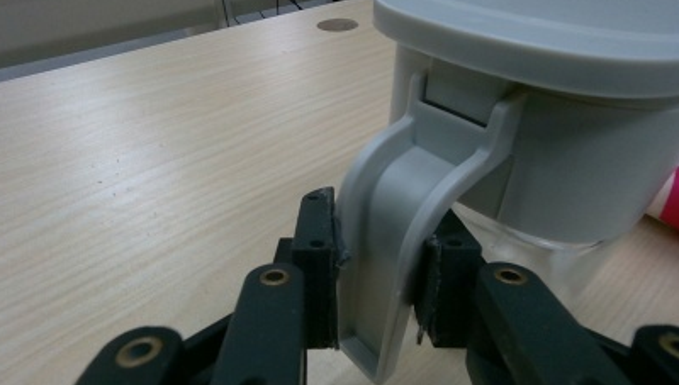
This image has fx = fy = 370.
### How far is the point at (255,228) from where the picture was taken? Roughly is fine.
19 centimetres

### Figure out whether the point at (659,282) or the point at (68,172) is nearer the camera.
The point at (659,282)

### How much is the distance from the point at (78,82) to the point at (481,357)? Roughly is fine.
38 centimetres

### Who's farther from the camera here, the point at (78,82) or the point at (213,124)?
The point at (78,82)

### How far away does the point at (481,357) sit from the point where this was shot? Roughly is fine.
7 centimetres

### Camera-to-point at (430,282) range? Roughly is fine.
8 centimetres

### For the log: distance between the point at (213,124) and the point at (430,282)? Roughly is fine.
22 centimetres

